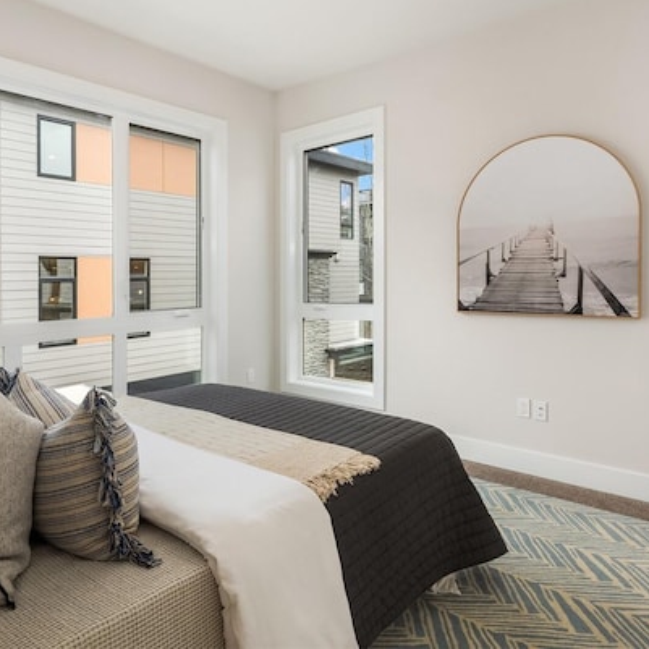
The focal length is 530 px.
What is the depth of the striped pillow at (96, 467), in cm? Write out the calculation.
Endpoints: (94, 388), (128, 562)
Real size ~ 38.7 cm
Apparent size = sqrt((128 - 94)**2 + (562 - 388)**2) = 177 px
Distance from the camera = focal length * real size / apparent size = 530 * 38.7 / 177 = 115.9 cm
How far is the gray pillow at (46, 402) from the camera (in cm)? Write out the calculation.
Endpoints: (13, 374), (73, 413)
Real size ~ 19.0 cm
Apparent size = sqrt((73 - 13)**2 + (413 - 374)**2) = 72 px
Distance from the camera = focal length * real size / apparent size = 530 * 19.0 / 72 = 139.9 cm
